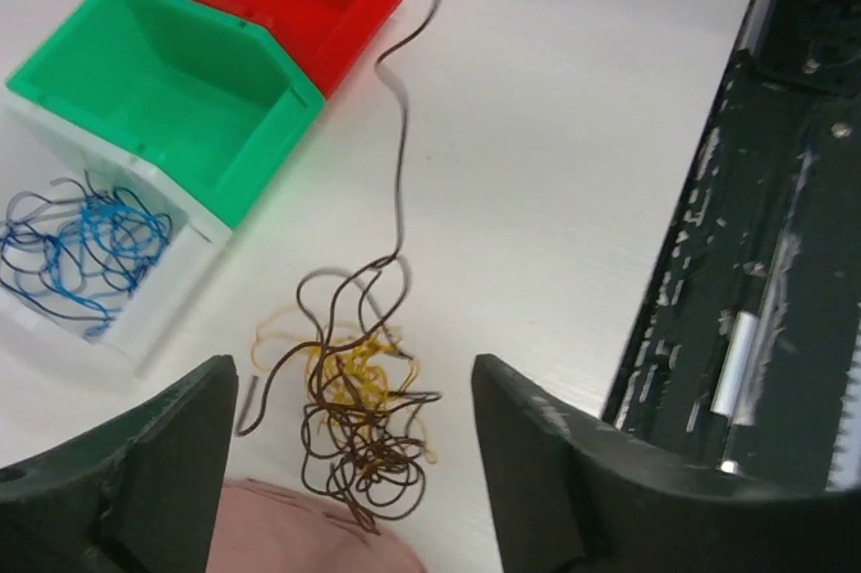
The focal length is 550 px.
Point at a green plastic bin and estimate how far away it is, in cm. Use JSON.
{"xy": [173, 77], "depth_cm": 46.0}
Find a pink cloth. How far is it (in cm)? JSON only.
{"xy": [293, 553], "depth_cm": 31.7}
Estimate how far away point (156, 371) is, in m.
0.372
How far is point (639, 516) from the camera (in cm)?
6.1
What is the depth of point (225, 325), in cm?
37.9
